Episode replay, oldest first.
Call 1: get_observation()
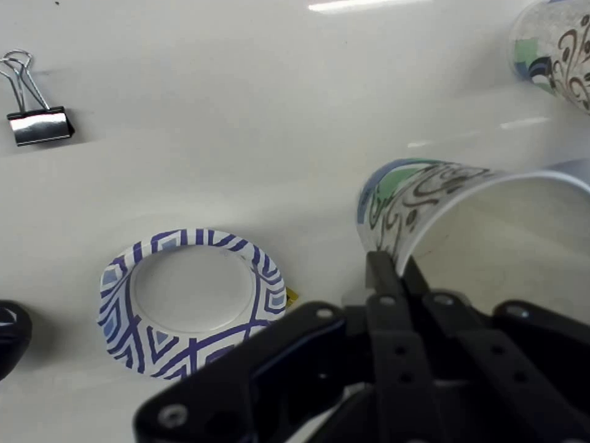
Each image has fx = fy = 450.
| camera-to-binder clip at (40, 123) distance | 29.6 centimeters. |
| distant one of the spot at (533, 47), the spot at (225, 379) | The spot at (533, 47). |
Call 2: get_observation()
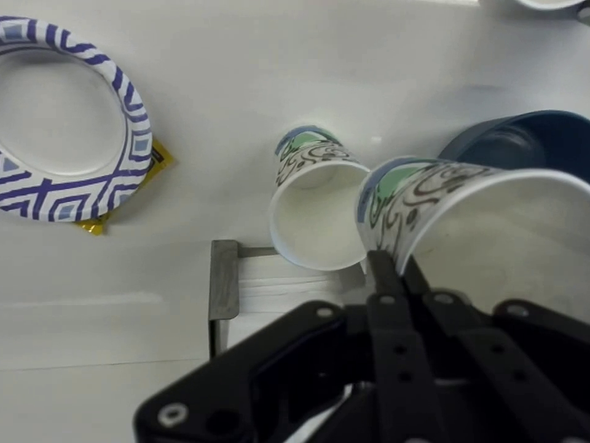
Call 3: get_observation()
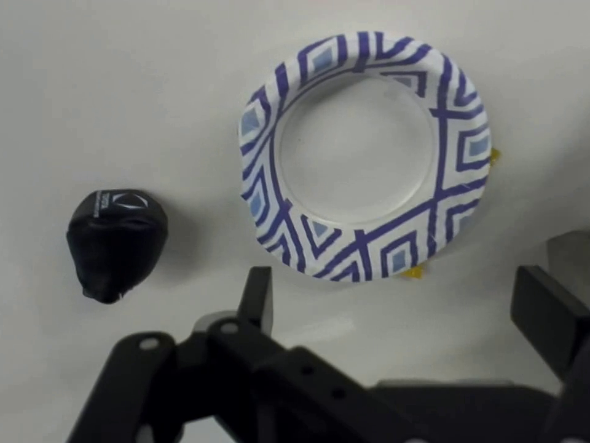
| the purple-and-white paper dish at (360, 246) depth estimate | 30.0 centimeters. |
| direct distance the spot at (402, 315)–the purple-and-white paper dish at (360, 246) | 9.5 centimeters. |
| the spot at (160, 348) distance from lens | 10.7 centimeters. |
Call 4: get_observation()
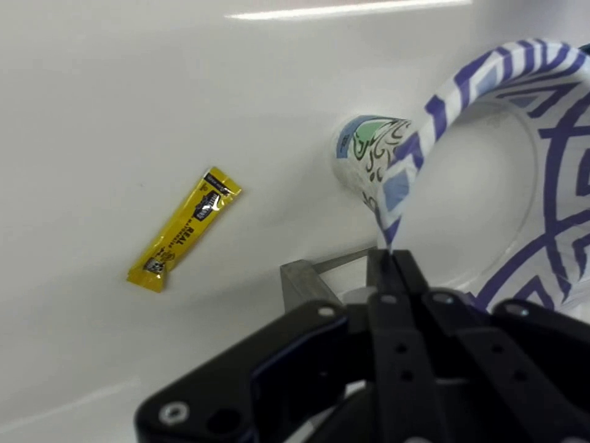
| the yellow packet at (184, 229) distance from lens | 35.0 centimeters. |
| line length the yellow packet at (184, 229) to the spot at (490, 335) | 28.1 centimeters. |
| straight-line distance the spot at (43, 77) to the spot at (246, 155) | 13.8 centimeters. |
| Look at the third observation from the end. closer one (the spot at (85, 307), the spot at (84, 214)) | The spot at (84, 214). |
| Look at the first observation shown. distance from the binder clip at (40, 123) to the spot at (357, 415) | 29.1 centimeters. |
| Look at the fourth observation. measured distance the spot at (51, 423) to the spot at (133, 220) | 19.1 centimeters. |
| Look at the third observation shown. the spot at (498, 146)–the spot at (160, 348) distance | 26.0 centimeters. |
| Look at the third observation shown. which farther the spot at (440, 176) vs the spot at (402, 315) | The spot at (402, 315). |
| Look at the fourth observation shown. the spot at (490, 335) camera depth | 10.1 centimeters. |
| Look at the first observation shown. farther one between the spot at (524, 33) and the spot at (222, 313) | The spot at (222, 313). |
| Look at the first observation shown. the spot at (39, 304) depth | 37.0 centimeters. |
